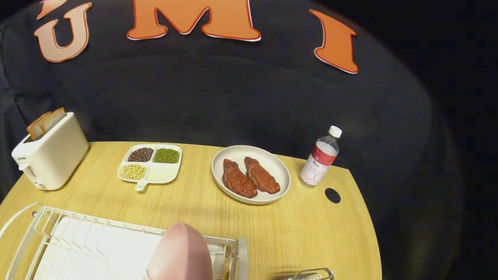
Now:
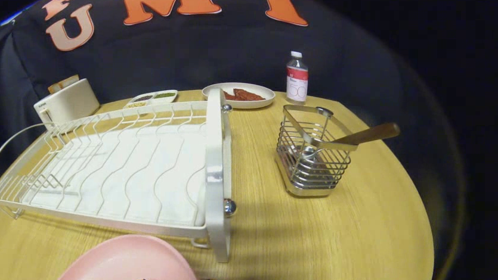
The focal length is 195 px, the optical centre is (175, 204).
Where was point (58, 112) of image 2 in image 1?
[42, 169]
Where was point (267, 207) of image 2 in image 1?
out of view
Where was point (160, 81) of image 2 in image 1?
[162, 124]
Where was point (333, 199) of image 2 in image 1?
out of view
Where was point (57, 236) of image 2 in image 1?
out of view
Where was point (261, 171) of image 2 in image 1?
out of view
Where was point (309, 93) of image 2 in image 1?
hidden
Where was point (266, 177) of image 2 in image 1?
out of view
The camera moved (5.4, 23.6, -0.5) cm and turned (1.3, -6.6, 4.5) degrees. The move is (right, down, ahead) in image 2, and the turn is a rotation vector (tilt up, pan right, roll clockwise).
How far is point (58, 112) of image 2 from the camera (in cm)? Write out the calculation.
Same point in image 1: (42, 169)
Lens distortion: too large to triangulate
Estimated depth ~ 41.5 cm
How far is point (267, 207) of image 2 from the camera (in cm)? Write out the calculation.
Same point in image 1: out of view, so can't triangulate
Estimated depth ~ 21.2 cm
